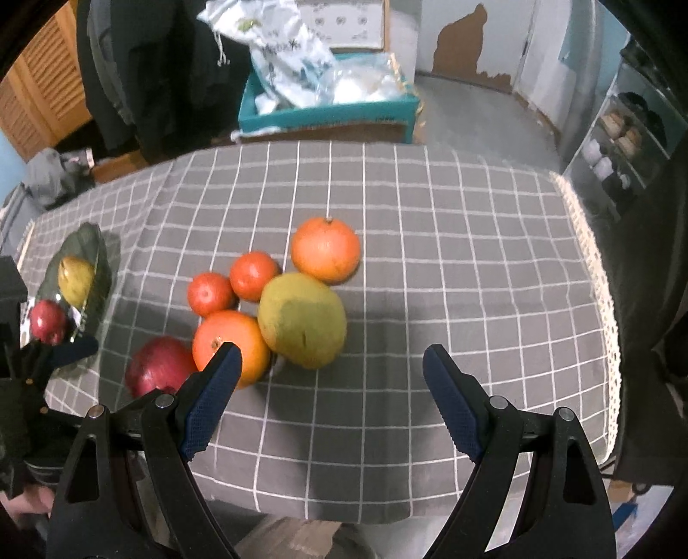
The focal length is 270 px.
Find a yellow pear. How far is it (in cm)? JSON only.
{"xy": [302, 317], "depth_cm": 18.0}
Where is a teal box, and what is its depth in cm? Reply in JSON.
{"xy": [402, 109], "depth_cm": 42.0}
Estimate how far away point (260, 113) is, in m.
0.47
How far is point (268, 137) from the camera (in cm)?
45.2
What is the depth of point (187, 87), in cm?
46.4
